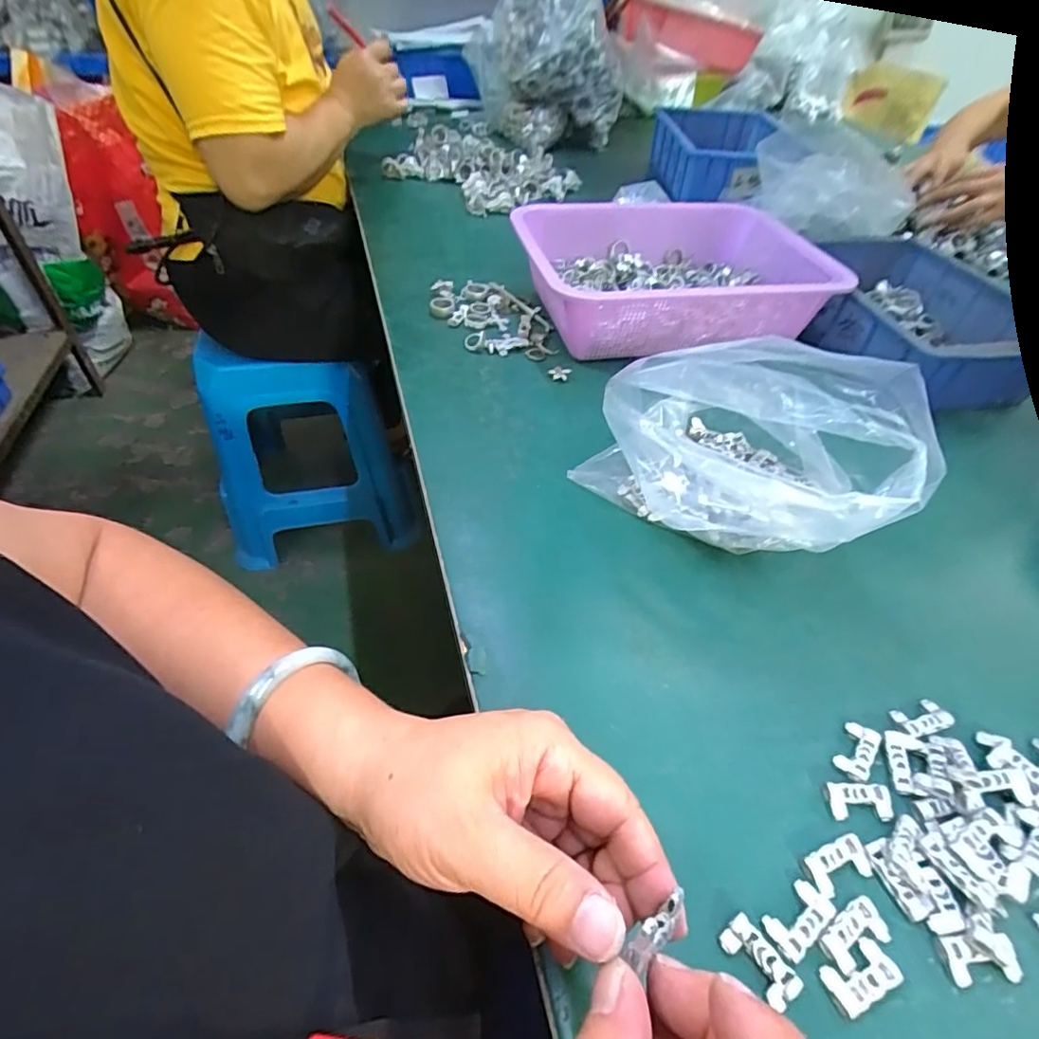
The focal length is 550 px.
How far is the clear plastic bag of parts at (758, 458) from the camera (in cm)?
36.9
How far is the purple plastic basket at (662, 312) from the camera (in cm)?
58.1
